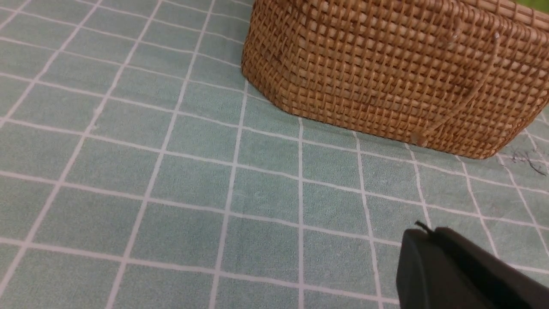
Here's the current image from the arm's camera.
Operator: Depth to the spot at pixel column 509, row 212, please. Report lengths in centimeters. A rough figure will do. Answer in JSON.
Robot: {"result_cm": 33}
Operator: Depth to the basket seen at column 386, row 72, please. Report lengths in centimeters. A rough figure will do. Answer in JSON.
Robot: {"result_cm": 29}
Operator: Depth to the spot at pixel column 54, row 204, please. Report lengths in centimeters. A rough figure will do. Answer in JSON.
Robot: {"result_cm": 22}
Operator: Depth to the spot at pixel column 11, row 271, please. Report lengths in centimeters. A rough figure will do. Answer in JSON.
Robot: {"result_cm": 19}
